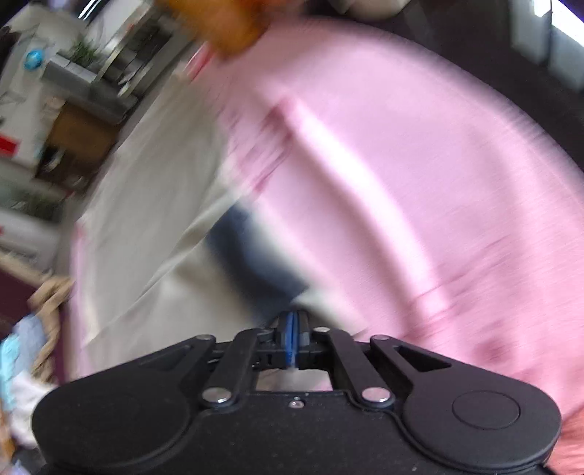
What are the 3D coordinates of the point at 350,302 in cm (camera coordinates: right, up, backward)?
(3.0, -2.9, -15.3)

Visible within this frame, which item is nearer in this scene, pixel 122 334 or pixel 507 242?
pixel 507 242

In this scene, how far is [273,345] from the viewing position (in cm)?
9.7

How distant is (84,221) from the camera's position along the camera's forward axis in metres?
0.477

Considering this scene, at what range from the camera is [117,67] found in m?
1.415

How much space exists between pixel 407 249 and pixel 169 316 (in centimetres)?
21.0

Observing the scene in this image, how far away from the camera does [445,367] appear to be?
2.61 inches

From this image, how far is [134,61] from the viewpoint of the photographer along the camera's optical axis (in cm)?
145.1

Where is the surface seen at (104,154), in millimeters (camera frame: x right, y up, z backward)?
(-1645, 834, -1776)

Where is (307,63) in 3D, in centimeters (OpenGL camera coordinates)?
(1.0, 18.5, -22.1)

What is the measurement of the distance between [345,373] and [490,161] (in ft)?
0.479

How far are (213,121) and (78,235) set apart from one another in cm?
50.7

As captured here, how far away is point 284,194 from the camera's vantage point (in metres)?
0.196

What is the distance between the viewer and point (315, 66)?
8.44 inches

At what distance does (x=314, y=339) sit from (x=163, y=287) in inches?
7.77

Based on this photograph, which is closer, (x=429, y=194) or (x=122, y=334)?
(x=429, y=194)

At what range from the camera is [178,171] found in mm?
281

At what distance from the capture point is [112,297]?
1.031 feet

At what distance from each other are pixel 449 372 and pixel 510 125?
0.525 feet

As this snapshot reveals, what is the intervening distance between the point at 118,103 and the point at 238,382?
2457 mm

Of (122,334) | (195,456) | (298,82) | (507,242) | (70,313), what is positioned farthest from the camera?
(70,313)

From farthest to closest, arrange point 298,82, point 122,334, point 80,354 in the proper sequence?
point 80,354
point 122,334
point 298,82

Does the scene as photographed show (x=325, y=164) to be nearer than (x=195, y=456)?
No
